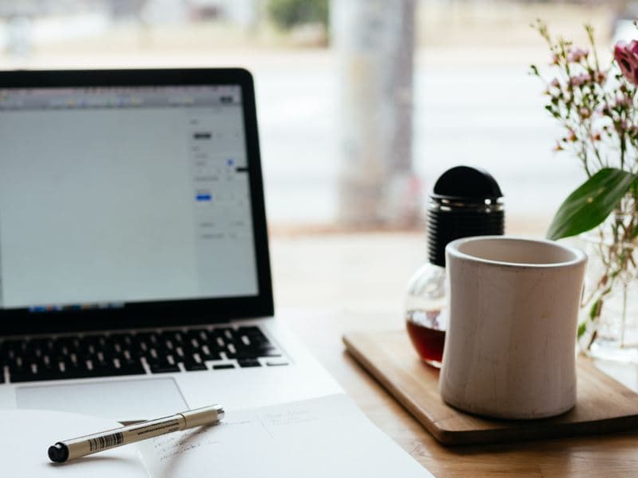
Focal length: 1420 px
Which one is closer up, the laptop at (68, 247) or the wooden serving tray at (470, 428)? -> The wooden serving tray.
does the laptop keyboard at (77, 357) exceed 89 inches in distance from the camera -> No.
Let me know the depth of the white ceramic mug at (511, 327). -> 87.5 centimetres.
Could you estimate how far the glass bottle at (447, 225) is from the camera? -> 97.0 centimetres.
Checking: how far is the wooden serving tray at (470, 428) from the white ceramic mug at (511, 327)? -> 6.9 centimetres.
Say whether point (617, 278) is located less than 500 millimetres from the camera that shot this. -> No.
